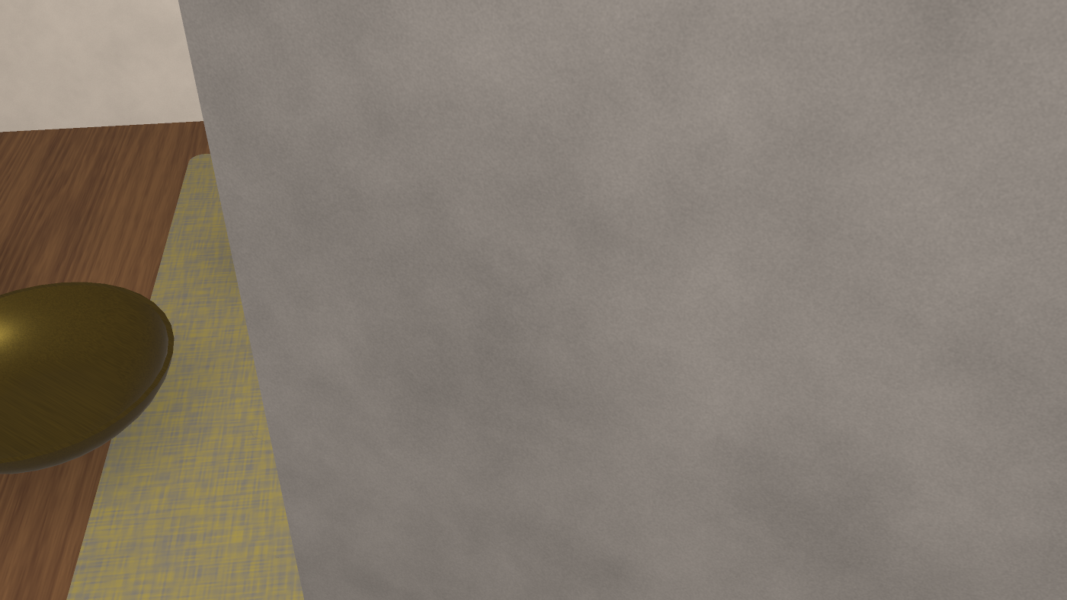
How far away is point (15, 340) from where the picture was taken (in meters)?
0.60

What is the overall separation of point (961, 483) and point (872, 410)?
2.8 centimetres

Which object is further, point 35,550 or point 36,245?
point 36,245

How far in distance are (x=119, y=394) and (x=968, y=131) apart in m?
0.50

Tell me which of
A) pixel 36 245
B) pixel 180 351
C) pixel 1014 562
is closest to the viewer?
pixel 1014 562

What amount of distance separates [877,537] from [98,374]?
463mm

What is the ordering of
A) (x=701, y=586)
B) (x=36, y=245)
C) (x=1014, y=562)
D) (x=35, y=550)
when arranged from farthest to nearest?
(x=36, y=245) > (x=35, y=550) > (x=701, y=586) > (x=1014, y=562)

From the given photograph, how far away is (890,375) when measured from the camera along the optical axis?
0.787 feet

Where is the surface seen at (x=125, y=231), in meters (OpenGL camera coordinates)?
(-0.278, 0.047, -0.715)

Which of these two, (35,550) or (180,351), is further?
(180,351)

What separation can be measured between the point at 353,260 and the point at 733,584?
0.468ft

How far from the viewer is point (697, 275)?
0.25 metres

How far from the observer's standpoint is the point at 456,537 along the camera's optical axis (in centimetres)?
34.5

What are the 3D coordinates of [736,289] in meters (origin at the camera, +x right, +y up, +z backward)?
(0.047, 0.002, -0.243)

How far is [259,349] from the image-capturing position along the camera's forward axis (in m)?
0.33

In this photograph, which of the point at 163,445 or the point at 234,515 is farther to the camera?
the point at 163,445

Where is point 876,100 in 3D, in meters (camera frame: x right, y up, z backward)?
(0.067, 0.039, -0.204)

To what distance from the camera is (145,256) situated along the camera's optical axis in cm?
69.2

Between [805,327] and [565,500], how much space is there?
103mm

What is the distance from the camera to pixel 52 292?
0.60 m

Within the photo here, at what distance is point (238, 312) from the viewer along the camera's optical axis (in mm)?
642

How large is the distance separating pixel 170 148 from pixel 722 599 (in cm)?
63.2

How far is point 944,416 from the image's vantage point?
240 mm
